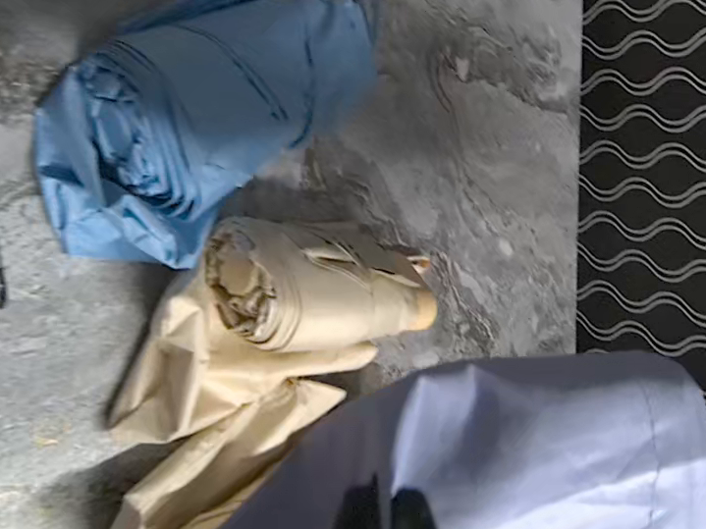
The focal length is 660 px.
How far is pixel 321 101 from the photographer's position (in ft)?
1.04

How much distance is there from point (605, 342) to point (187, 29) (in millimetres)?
699

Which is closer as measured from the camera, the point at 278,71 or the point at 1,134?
the point at 1,134

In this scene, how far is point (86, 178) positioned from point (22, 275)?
4.4 centimetres

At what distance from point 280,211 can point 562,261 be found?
0.46 meters

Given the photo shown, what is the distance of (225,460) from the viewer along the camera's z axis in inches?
13.79

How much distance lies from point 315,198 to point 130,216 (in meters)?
0.15

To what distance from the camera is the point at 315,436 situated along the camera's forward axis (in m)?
0.12

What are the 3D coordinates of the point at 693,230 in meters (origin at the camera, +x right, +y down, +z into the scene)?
(0.394, -0.040, 0.740)

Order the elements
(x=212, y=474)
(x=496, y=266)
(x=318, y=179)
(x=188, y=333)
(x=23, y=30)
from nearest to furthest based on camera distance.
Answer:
(x=23, y=30) → (x=188, y=333) → (x=212, y=474) → (x=318, y=179) → (x=496, y=266)

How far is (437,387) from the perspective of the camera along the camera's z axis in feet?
0.39

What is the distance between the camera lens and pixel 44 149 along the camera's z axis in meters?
0.26

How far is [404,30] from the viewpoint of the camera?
442mm

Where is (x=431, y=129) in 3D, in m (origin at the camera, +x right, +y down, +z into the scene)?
(0.060, -0.098, 0.487)

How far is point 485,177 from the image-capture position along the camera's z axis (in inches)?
22.31

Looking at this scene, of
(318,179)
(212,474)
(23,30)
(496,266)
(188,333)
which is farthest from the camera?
(496,266)

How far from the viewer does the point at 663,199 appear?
0.76 meters

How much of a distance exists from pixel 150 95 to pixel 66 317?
0.09 m

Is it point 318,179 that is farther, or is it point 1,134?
point 318,179

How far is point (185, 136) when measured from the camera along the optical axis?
10.04 inches

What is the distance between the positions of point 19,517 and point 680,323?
0.71m

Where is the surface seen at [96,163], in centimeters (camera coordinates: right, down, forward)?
(-9.9, -3.9, 25.9)
